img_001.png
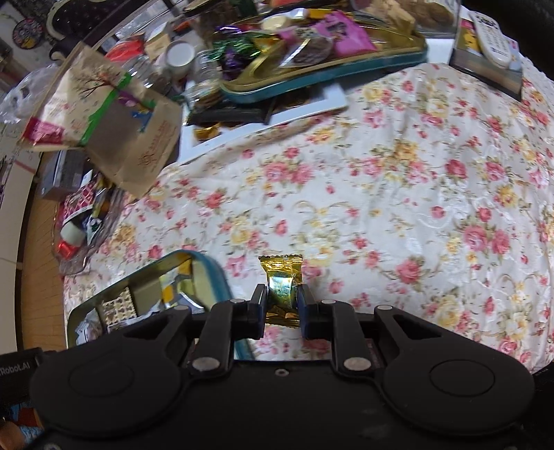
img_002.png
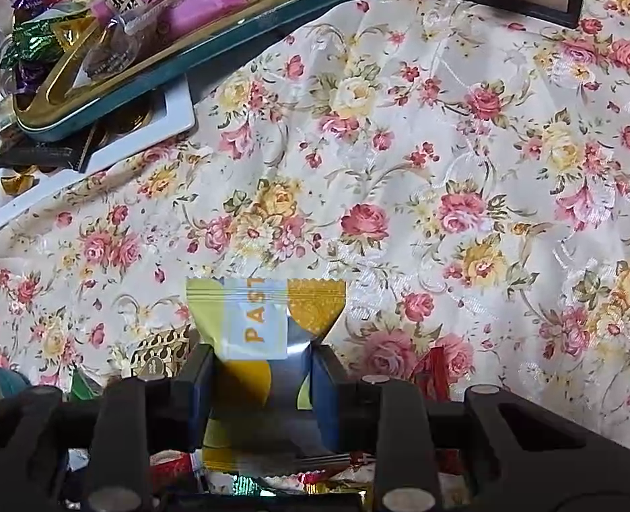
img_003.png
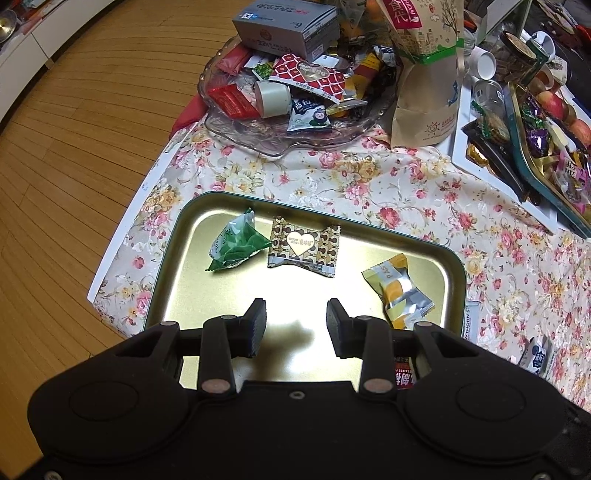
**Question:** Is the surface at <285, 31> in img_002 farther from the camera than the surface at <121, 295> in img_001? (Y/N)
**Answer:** Y.

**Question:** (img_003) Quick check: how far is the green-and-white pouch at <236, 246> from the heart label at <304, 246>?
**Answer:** Around 6.4 centimetres.

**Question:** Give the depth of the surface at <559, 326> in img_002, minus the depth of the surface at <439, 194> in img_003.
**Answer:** -7.1 centimetres.

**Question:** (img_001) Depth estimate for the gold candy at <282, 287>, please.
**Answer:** Around 14.4 centimetres.

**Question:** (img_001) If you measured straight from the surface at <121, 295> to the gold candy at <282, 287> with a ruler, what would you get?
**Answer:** Around 26.3 centimetres.

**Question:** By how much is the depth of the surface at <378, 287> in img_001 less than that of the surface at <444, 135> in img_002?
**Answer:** 6.7 centimetres.

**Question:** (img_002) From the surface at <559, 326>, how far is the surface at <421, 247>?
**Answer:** Around 8.8 centimetres.

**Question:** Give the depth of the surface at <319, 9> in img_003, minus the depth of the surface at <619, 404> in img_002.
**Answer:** 3.3 centimetres.

